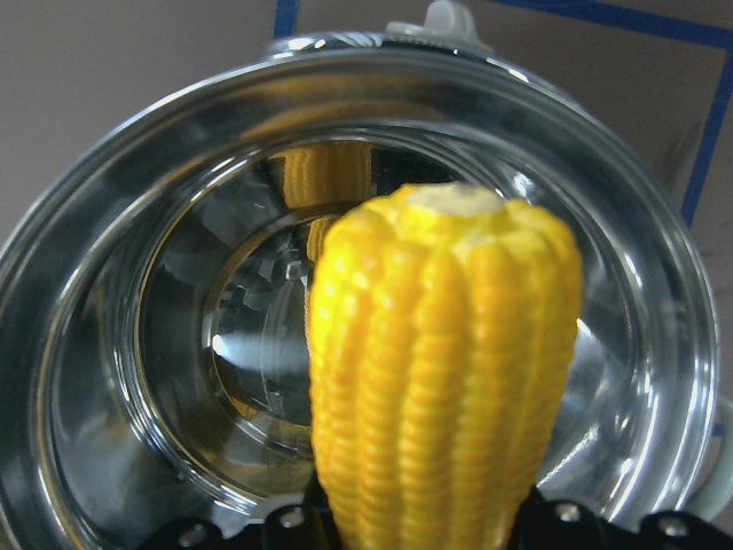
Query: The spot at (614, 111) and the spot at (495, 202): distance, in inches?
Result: 8.7 inches
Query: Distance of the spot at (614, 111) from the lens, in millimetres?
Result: 286 millimetres
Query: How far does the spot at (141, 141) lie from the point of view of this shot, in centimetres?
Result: 13.6 centimetres
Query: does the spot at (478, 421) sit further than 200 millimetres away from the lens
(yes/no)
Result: No
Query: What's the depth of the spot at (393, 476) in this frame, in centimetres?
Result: 11.0 centimetres
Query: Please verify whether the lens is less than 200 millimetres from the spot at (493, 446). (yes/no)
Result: Yes
